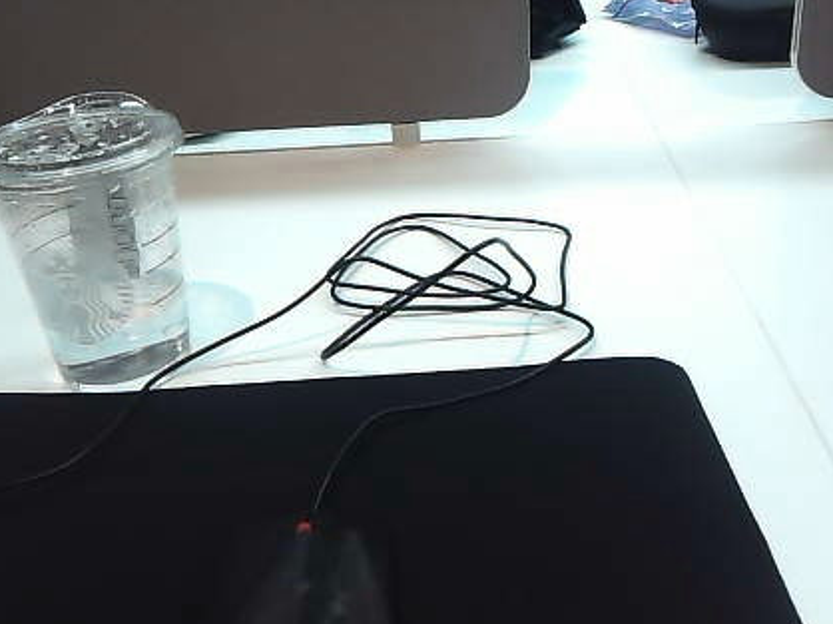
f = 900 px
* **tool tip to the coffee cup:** 13.2 in.
